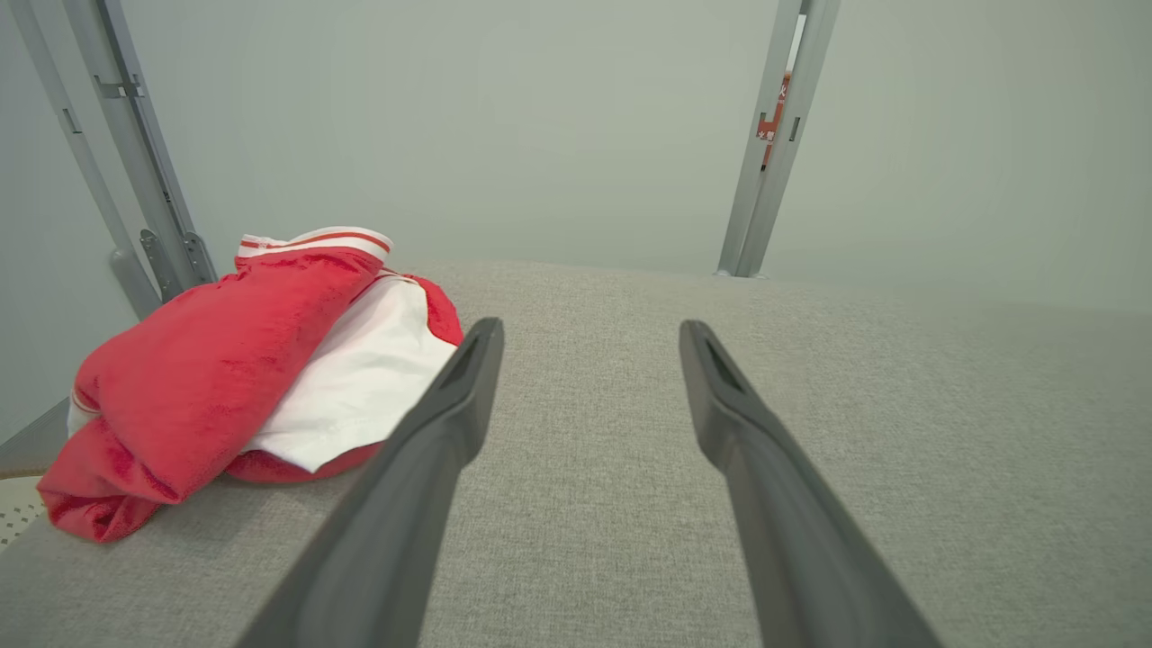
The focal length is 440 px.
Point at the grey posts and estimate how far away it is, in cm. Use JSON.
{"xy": [751, 225], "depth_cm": 74.4}
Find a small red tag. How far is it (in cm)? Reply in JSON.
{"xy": [769, 129], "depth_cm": 66.5}
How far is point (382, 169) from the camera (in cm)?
73.0
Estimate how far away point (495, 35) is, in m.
0.622
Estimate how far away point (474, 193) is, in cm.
74.2
